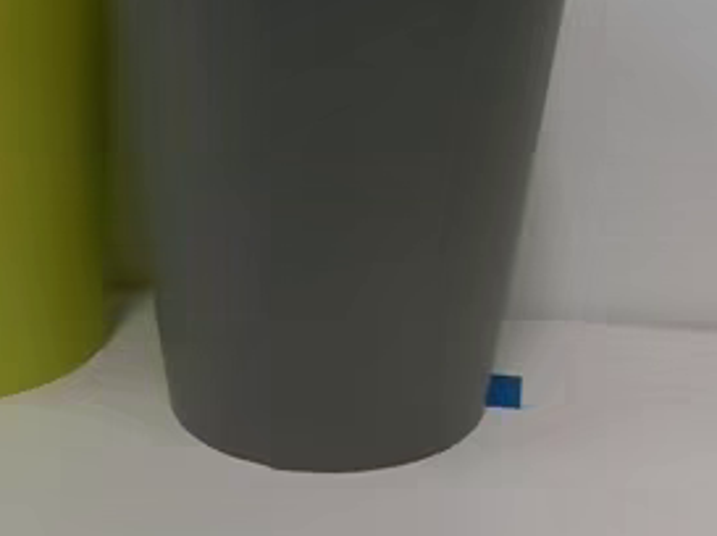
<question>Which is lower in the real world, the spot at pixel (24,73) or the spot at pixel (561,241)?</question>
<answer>the spot at pixel (561,241)</answer>
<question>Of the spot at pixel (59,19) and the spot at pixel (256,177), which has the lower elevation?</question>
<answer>the spot at pixel (256,177)</answer>
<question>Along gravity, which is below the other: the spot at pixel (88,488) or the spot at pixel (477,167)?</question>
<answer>the spot at pixel (88,488)</answer>
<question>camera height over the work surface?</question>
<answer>approx. 0.233 metres</answer>
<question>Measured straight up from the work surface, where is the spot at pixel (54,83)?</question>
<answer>approx. 0.150 metres</answer>
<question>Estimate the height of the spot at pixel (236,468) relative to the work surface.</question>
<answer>approx. 0.000 metres</answer>
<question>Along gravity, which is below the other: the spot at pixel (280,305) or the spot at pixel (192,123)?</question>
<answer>the spot at pixel (280,305)</answer>
